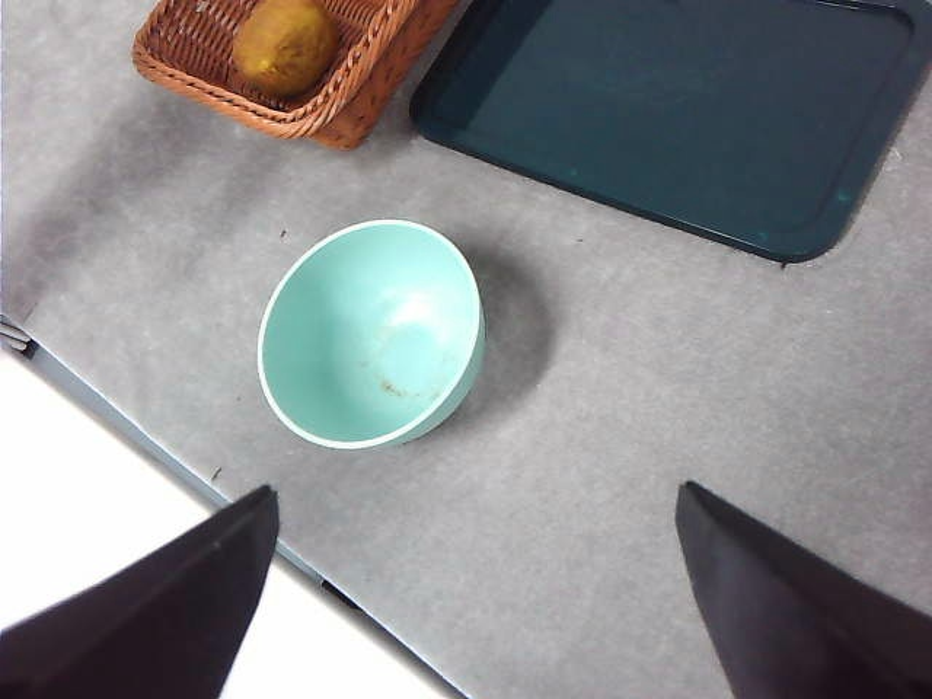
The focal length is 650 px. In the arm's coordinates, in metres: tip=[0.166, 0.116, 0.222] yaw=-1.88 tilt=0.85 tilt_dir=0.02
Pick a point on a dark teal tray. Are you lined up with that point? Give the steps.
Dark teal tray: pixel (733, 123)
Going straight down, the gripper lands at: (630, 586)
Error right in the picture ≈ 0.077 m
Error up in the picture ≈ 0.231 m
Picture right, in the arm's axes = (cos(yaw), sin(yaw)) = (cos(-1.88), sin(-1.88)) = (-0.304, -0.953)
Picture up, in the arm's axes = (-sin(yaw), cos(yaw)) = (0.953, -0.304)
Move = error right · picture right + error up · picture up = 0.077 · (-0.304, -0.953) + 0.231 · (0.953, -0.304) = (0.197, -0.144) m
Goal = tip + move = (0.166, 0.116) + (0.197, -0.144) = (0.363, -0.028) m
Length of the move = √(0.197² + (-0.144)²) = 0.244 m
Lined up (within 0.02 m)? 0.244 ≥ 0.02, so no
